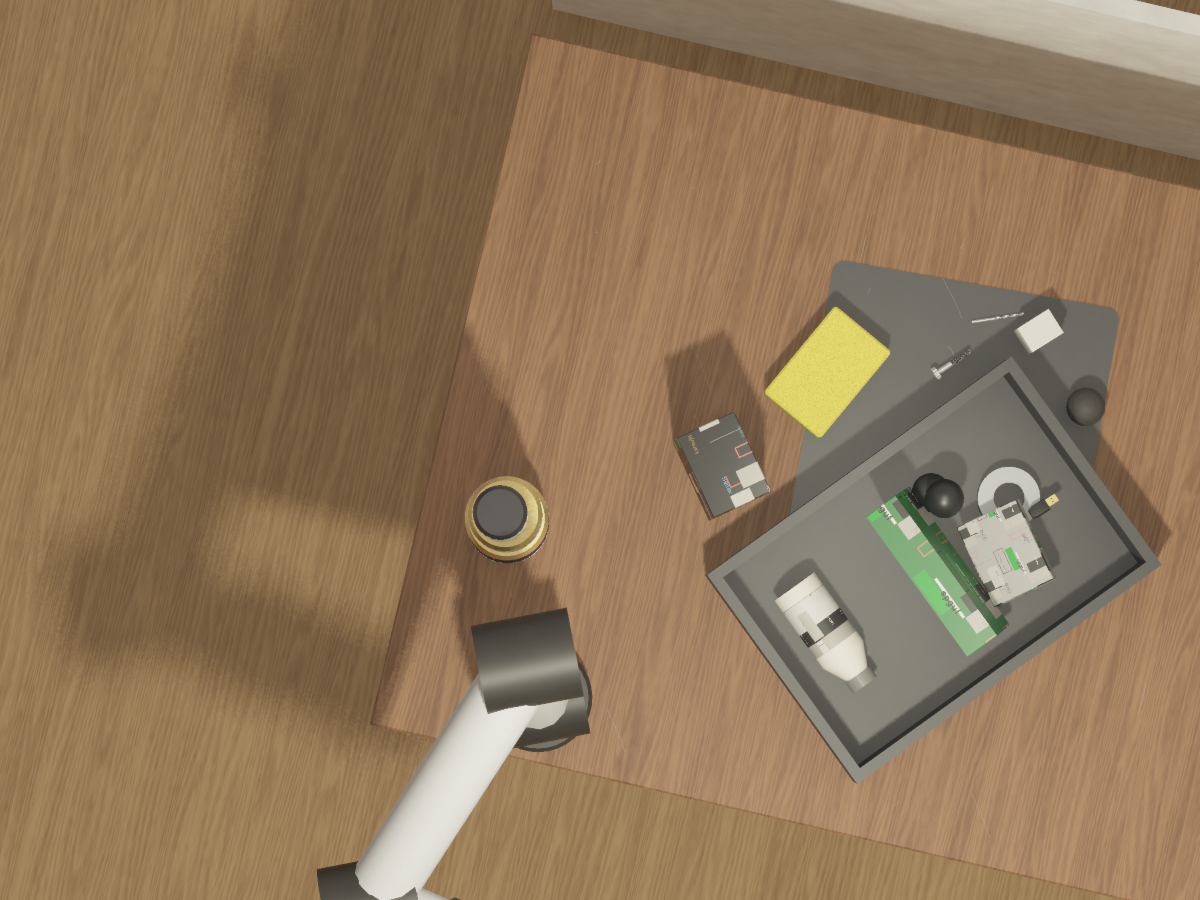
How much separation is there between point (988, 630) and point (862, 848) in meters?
0.993

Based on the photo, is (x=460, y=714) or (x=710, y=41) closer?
(x=460, y=714)

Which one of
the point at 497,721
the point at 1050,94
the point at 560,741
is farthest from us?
the point at 1050,94

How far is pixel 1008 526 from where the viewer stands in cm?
500.7

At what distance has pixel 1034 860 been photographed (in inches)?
198.97

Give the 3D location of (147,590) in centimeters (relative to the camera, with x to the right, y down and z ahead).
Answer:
(-54.1, 16.8, 588.9)

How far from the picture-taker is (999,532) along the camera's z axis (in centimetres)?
500.9

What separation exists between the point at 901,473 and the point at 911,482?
0.014m

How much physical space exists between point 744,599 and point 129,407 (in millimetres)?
1119

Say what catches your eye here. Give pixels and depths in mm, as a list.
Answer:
- box [721, 466]: 4903 mm
- can [500, 513]: 4747 mm

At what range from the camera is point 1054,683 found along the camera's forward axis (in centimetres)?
506.0

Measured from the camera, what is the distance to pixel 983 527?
5013mm

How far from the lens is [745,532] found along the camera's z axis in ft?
16.610

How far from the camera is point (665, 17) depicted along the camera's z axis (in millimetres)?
5744

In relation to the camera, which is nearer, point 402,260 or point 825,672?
point 825,672

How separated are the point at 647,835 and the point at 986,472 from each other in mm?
991

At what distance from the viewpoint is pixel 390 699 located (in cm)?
505.4

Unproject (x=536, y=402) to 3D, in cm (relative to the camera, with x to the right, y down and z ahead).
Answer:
(-6.5, -4.9, 506.6)
